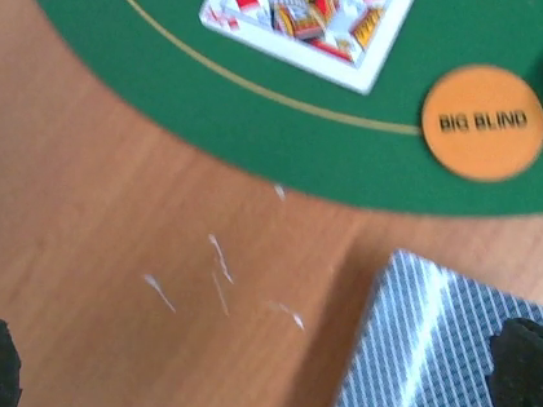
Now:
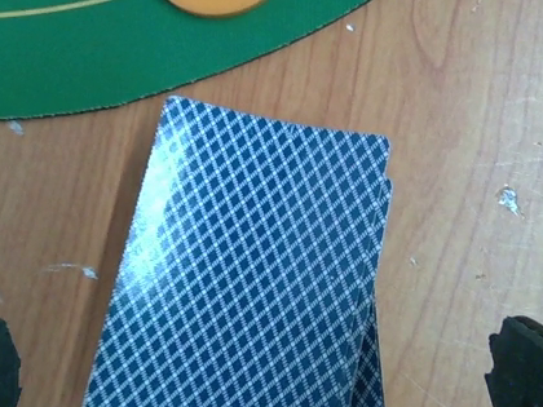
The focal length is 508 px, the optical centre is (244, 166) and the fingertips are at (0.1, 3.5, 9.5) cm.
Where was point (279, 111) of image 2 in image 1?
[480, 263]
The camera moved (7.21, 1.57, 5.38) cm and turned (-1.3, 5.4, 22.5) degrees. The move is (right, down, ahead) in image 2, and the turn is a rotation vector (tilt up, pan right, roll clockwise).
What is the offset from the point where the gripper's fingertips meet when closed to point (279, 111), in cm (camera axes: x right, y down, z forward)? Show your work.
In image 1: (480, 263)
Lens distortion: small
Without the rotation = (480, 263) rotated by (1.3, -5.4, -22.5) degrees = (441, 163)
Disparity in x = 441 − 279 = 162 px
Pixels from centre = 441 − 244 = 197 px
Depth = (focal length × move right − pixels from centre × move ahead) / disparity = (508 × 7.21 − 197 × 5.38) / 162 = (3662.68 − 1059.86) / 162 = 2602.82 / 162 = 16.1 cm
Right of the camera = (x − centre x) × depth / focal length = (279 − 244) × 16.1 / 508 = 1.1 cm
Down from the camera = (y − centre y) × depth / focal length = (111 − 166) × 16.1 / 508 = -1.7 cm
From the fingertips = (right, down, depth) − fingertips = (1.1, -1.7, 16.1) − (0.1, 3.5, 9.5) = (1.0, -5.2, 6.6) cm
Between the fingers? no
